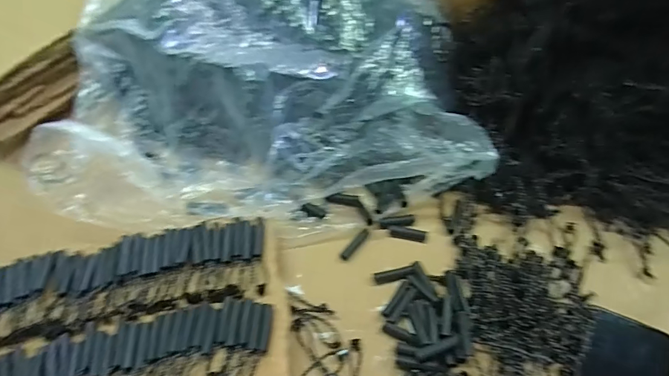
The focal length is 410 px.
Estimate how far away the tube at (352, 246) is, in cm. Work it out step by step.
Edge pixels: (368, 229), (341, 259)
True size ≈ 3.8 cm
Size in the image = √((368 - 341)² + (259 - 229)²) = 40 px
Distance from the camera = focal length × true size / size in the image = 410 × 3.8 / 40 = 39.0 cm
